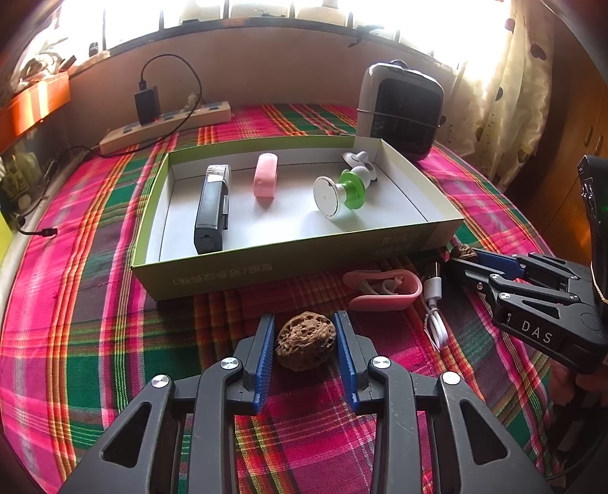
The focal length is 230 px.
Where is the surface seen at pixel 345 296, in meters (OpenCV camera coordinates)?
(0.027, 0.024, 0.146)

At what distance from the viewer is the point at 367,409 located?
0.064m

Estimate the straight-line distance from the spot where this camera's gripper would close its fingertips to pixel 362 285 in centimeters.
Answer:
4.2

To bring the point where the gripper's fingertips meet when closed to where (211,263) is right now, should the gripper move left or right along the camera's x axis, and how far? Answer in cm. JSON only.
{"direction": "left", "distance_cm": 4.8}

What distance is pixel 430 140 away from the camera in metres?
0.259

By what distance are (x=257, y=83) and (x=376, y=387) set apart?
0.546 metres

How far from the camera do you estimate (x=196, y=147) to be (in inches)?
7.53

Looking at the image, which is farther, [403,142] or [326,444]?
[403,142]

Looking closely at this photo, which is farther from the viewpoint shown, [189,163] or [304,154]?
[304,154]

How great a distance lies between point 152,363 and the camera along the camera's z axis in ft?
0.340

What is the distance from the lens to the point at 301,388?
108 millimetres

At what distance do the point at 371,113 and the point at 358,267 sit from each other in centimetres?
20.8

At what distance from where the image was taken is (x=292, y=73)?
1.302ft

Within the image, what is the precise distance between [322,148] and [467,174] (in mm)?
281

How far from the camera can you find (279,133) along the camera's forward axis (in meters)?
0.311

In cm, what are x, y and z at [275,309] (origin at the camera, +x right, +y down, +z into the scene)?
(-1.7, 3.0, 13.6)

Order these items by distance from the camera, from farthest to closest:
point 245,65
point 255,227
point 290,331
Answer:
point 245,65
point 255,227
point 290,331

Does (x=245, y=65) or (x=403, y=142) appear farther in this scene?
(x=245, y=65)

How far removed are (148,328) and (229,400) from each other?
0.090 metres

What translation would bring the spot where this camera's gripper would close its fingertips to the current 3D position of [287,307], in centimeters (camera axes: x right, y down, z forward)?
(-1.0, -0.6, 0.7)

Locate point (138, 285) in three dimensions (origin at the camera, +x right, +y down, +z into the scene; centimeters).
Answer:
(-11.6, 1.9, 13.4)

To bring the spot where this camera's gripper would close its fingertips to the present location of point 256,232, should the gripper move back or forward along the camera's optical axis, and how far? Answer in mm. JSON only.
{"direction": "forward", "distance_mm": 42}

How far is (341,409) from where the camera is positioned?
102mm

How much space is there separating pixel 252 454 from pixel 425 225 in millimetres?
174

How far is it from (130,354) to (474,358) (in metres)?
0.224

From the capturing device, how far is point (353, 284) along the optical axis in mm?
145

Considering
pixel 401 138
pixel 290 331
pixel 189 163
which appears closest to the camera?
pixel 290 331
